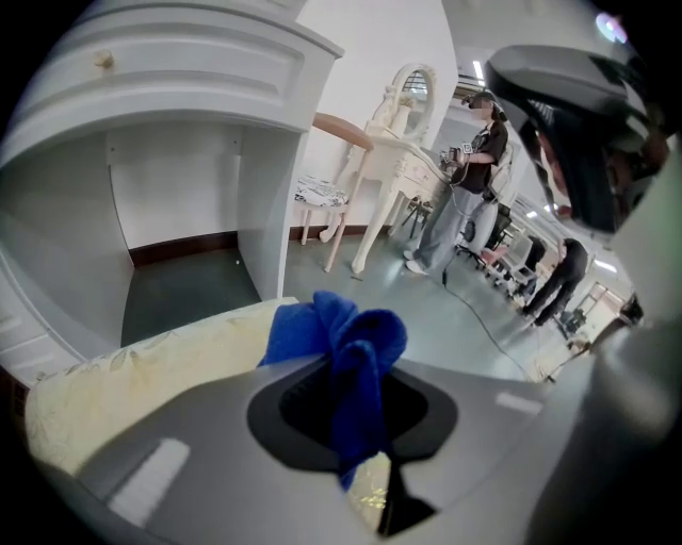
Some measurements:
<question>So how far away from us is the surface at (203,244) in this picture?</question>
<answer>~0.67 meters</answer>
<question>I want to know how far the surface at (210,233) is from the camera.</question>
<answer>~0.68 meters</answer>
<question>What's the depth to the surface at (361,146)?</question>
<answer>~0.49 meters</answer>
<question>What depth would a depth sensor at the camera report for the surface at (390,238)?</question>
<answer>~1.67 meters</answer>
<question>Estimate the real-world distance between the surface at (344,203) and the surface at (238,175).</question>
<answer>~0.53 meters</answer>
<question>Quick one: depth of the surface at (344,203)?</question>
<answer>~0.66 meters</answer>
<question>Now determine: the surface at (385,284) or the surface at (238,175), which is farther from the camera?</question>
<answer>The surface at (385,284)</answer>
